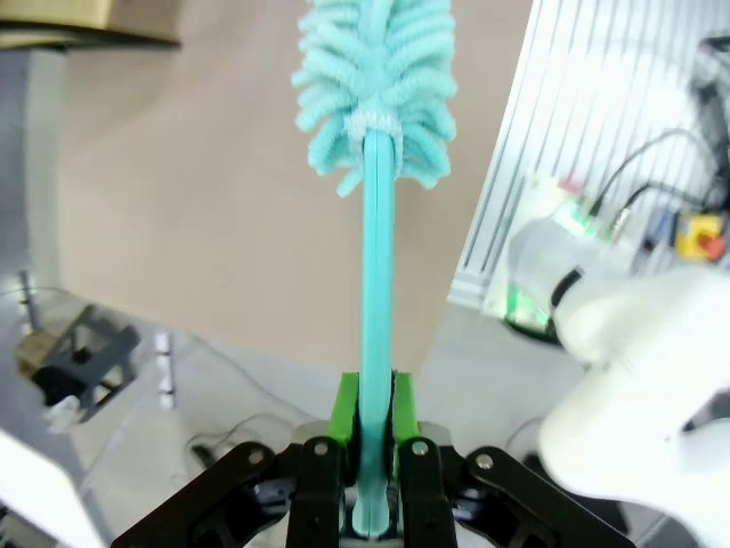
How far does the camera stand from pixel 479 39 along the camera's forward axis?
1.303 feet

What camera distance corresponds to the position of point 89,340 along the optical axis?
1712 mm

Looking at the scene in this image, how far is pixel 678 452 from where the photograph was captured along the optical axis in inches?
11.04

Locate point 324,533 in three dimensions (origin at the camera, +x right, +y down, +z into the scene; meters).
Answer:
(-0.009, 0.052, 0.074)

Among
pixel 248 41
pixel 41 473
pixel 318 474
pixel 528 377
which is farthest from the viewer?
pixel 528 377

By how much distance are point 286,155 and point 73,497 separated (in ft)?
3.745

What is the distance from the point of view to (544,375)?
1604 millimetres

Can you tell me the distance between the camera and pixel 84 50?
40.8cm

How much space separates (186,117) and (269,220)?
0.561ft

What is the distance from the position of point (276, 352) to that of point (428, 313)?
221 millimetres

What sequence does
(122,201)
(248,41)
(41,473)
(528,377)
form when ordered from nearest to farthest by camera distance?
(248,41)
(122,201)
(41,473)
(528,377)

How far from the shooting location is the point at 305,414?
1769 millimetres

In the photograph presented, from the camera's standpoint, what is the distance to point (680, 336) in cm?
28.1

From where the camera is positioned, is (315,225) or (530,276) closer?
(315,225)

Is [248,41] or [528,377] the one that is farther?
[528,377]

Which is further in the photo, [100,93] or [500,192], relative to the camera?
[500,192]

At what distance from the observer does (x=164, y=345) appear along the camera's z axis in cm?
166.2

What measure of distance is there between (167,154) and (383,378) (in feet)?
1.549

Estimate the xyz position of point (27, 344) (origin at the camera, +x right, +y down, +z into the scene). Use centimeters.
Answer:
(-181.6, 33.3, 164.0)

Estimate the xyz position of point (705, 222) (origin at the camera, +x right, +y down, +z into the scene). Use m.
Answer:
(0.572, -0.101, 0.537)

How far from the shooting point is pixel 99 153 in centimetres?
46.9

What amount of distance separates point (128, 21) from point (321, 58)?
478 mm

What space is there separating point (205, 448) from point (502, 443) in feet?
4.879
